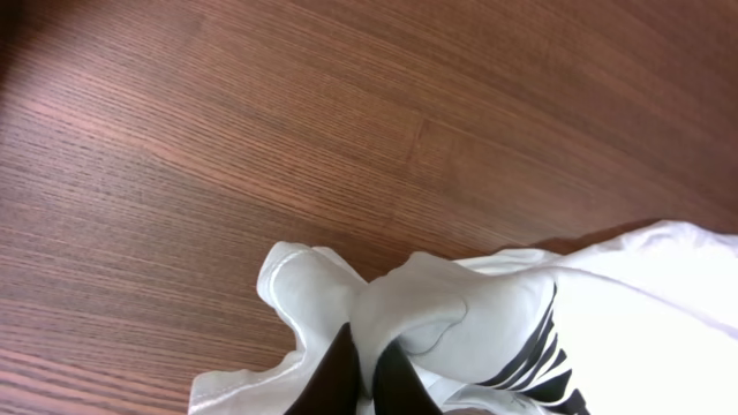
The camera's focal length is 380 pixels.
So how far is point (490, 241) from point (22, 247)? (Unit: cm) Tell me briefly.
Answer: About 29.8cm, straight-line.
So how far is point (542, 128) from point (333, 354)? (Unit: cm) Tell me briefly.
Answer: About 30.0cm, straight-line.
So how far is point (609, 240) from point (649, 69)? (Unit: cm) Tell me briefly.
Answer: About 17.5cm, straight-line.
